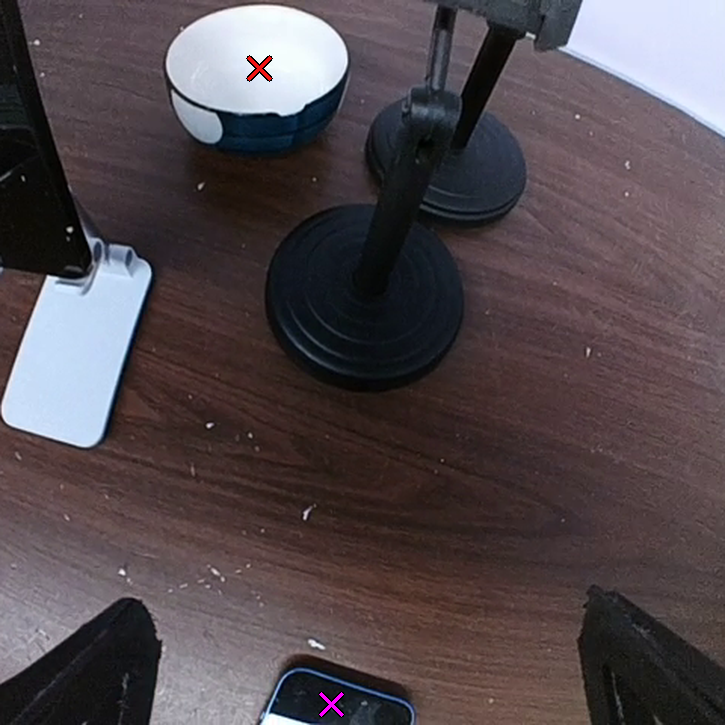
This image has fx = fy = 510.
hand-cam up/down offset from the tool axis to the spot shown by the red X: Up by 14.5 centimeters
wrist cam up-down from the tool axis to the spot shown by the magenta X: Down by 15.2 centimeters
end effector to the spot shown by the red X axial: 29.7 centimeters
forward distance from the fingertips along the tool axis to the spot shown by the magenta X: 6.3 centimeters
